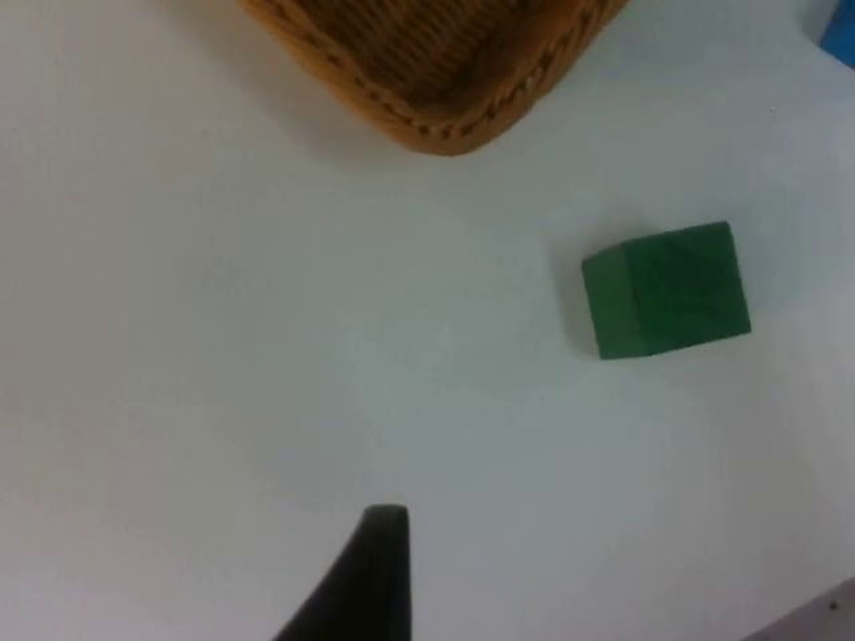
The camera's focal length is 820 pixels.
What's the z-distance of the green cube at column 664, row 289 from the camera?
33.8 centimeters
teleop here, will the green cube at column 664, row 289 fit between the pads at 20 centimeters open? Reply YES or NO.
YES
